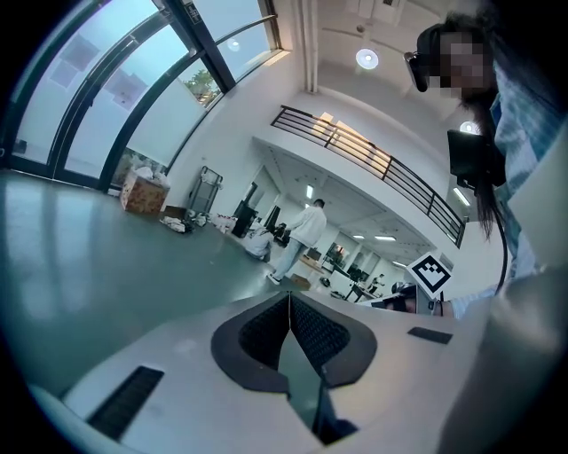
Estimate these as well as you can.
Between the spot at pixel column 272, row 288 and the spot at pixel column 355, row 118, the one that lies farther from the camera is the spot at pixel column 355, row 118.
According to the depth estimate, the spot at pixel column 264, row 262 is 277cm from the camera.
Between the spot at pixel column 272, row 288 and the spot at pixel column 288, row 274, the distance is 140cm.
